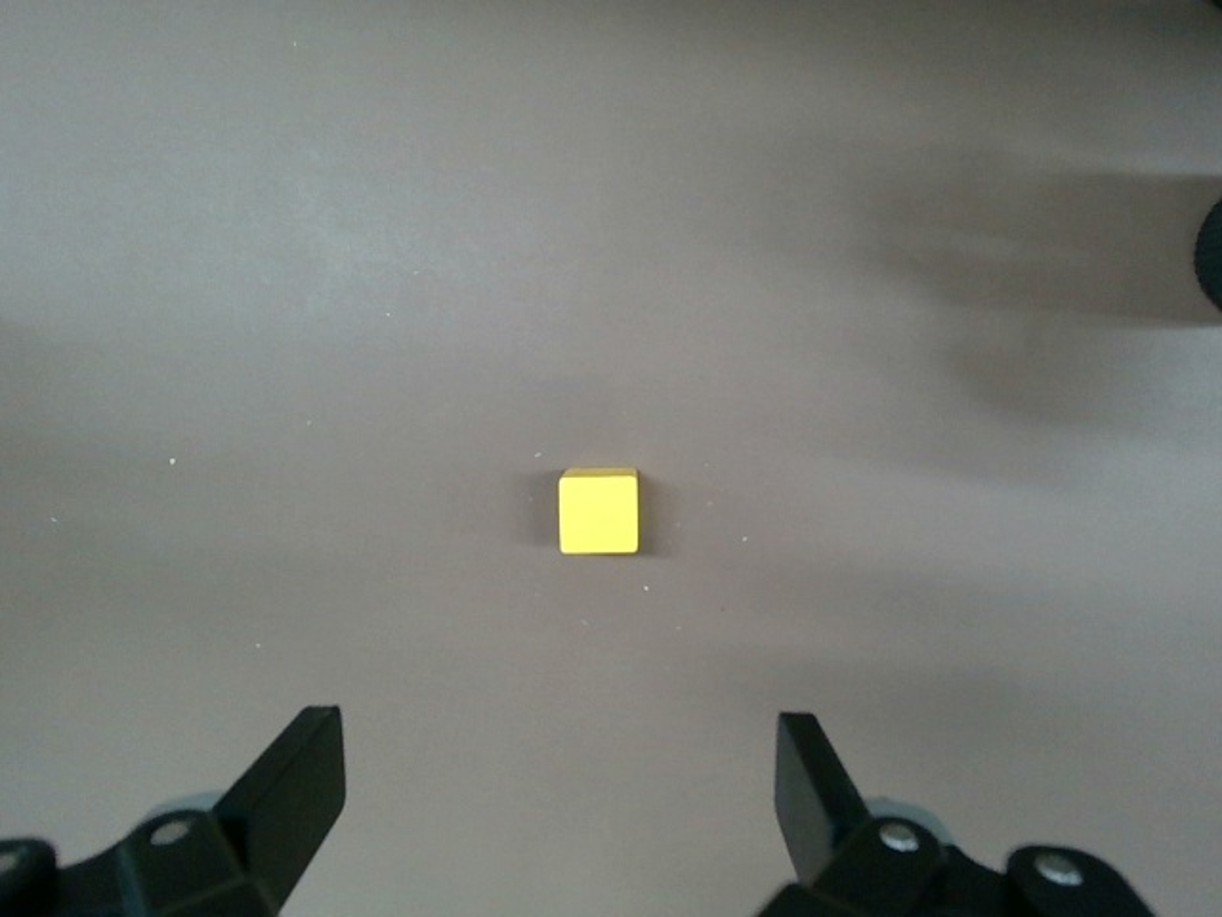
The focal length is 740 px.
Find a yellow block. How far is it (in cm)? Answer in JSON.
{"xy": [600, 524], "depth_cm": 47.3}
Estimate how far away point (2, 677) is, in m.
0.557
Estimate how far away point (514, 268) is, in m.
0.506
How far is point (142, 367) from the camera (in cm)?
52.6
